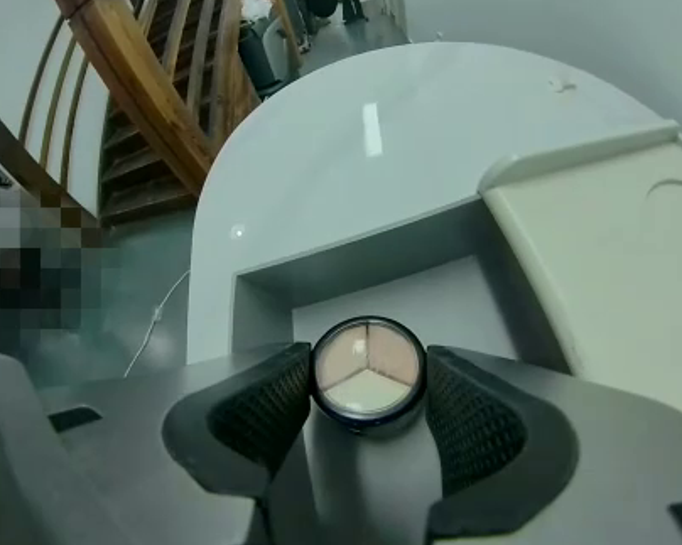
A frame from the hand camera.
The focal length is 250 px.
Of the spot at x=200, y=132 and the spot at x=498, y=59, the camera is farther from the spot at x=200, y=132.
The distance from the camera to the spot at x=358, y=46 is 2.285 meters.
Measured from the camera, the farther of the spot at x=129, y=237 and the spot at x=514, y=156 is the spot at x=129, y=237.
